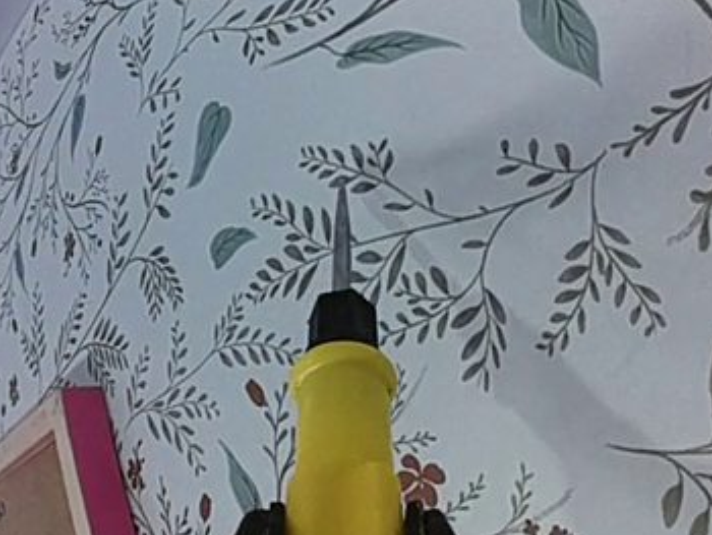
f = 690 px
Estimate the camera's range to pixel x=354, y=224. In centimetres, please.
18.2
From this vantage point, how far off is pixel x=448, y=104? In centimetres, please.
16.2
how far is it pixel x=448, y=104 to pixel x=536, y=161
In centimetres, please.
2.9
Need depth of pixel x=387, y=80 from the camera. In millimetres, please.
176
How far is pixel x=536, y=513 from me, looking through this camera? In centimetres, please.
14.1
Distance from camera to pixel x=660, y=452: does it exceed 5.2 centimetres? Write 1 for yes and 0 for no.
1
